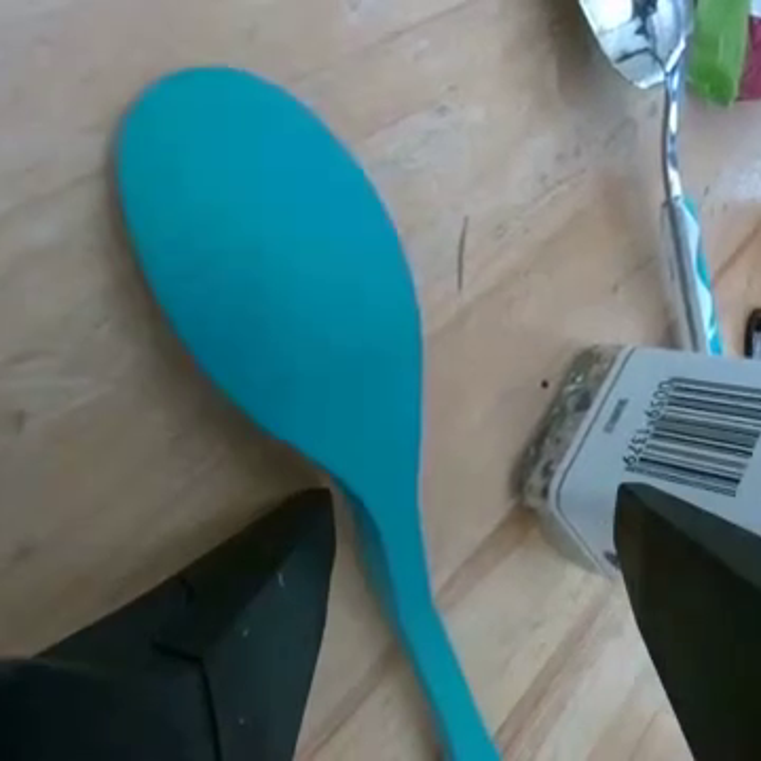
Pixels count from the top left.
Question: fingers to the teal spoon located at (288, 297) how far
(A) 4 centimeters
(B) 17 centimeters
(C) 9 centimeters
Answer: A

